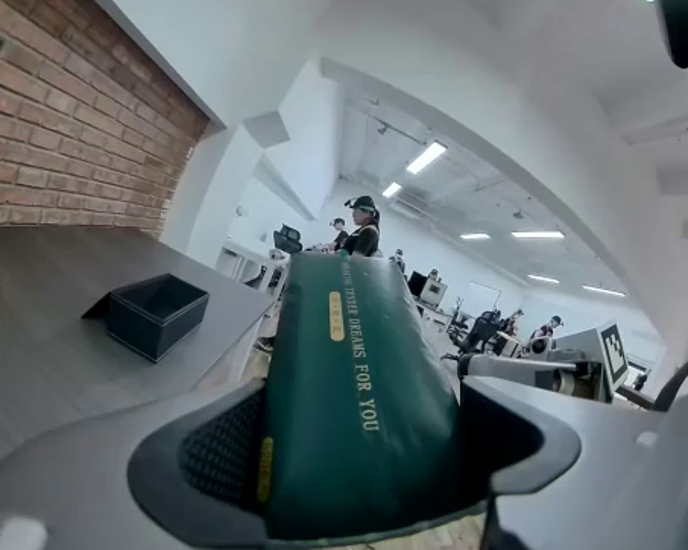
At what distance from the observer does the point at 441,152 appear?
2579 mm

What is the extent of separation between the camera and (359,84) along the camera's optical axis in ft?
4.054

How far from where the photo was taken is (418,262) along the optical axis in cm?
479.1

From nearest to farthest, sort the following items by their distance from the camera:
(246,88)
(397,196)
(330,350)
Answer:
(330,350) → (246,88) → (397,196)

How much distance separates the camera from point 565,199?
1.169 meters

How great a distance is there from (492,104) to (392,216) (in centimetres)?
362.5

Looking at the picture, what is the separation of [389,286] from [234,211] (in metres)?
1.627

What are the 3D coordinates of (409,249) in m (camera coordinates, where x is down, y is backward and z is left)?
(-0.543, -4.771, -1.399)

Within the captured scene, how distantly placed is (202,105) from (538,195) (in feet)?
7.018

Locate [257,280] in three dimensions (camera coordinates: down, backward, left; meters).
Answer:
(0.074, -3.115, 1.208)

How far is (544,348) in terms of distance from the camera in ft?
0.614

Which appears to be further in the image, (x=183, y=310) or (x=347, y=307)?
(x=183, y=310)

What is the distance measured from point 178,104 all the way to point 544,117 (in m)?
2.261

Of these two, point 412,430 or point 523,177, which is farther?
point 523,177

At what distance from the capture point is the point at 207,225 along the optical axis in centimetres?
123.6

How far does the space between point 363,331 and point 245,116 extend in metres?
1.382

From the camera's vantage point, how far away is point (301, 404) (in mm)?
79

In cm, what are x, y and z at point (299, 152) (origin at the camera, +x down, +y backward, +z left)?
(-131.7, -229.5, 48.8)

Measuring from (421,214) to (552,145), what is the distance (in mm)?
3565

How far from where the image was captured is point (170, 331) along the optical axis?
36.5 centimetres

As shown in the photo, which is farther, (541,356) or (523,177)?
(523,177)

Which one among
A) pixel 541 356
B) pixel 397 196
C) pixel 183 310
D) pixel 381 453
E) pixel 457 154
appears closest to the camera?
pixel 381 453

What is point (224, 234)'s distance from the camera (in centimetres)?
148.4
